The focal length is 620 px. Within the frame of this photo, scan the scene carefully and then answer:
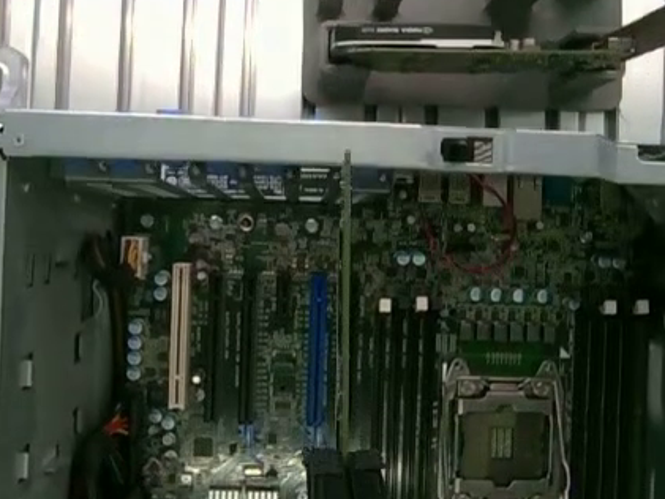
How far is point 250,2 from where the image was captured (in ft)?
1.297

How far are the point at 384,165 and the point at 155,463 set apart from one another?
249mm

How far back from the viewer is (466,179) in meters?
0.366

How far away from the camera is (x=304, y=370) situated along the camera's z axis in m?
0.381

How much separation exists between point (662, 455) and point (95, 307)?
0.344m

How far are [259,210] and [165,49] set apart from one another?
12.3 centimetres

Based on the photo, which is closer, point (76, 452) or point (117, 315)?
point (76, 452)

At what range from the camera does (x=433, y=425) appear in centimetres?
38.4

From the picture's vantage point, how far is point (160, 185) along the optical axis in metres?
0.294

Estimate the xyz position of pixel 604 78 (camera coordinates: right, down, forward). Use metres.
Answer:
(0.161, -0.102, 0.369)

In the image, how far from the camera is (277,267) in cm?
37.9

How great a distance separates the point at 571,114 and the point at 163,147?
292 millimetres

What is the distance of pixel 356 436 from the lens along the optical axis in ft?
1.252

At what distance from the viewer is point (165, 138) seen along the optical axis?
22.7cm

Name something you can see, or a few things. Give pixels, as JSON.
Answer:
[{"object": "ram", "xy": [346, 308]}]

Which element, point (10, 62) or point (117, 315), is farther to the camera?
point (117, 315)

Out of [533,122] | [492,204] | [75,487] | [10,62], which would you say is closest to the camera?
[10,62]

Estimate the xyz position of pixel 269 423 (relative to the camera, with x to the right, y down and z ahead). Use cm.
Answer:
(-3.9, 10.6, 37.9)
